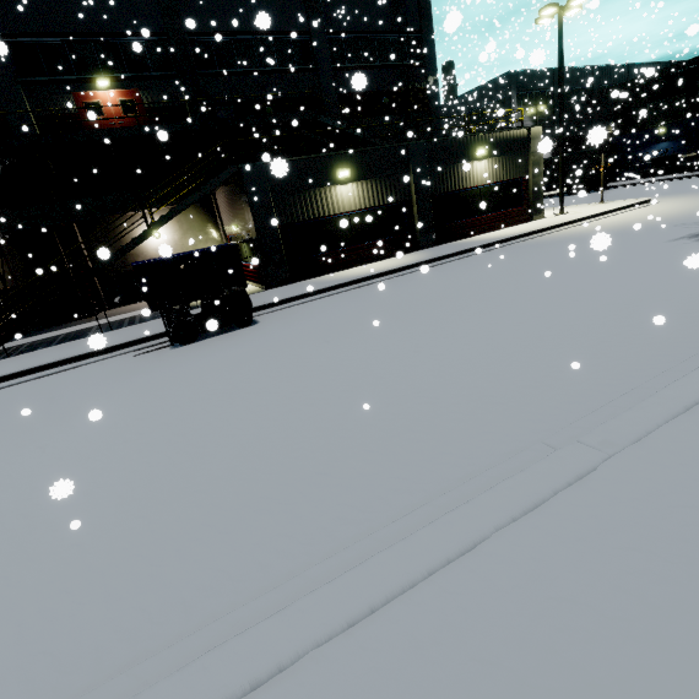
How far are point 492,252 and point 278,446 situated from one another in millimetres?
14528

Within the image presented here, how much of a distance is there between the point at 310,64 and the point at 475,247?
16.0 m

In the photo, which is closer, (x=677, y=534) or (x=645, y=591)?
(x=645, y=591)

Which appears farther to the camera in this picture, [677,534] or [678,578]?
[677,534]

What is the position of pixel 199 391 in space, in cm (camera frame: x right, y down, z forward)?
(-294, 82, 763)

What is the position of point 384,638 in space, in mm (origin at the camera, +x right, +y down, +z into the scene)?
(211, 1768, 2425)

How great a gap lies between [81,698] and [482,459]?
377cm

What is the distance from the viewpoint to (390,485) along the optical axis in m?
4.11

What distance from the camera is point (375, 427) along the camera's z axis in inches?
206

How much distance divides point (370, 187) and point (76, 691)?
18.5m

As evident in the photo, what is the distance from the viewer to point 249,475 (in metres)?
4.73

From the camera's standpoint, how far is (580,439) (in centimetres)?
380

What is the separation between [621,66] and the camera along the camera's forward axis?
188ft

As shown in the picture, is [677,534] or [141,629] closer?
[677,534]

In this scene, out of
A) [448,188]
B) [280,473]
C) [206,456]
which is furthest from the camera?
[448,188]

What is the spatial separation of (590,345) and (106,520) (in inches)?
284

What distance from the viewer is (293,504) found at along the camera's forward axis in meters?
4.09

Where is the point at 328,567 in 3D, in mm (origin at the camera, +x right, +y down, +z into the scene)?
(-178, 1762, 3197)

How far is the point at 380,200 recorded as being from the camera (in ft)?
60.6

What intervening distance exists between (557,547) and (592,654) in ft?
2.34

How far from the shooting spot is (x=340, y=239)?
18.1 metres

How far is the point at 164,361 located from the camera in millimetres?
10135

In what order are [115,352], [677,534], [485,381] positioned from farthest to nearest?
1. [115,352]
2. [485,381]
3. [677,534]
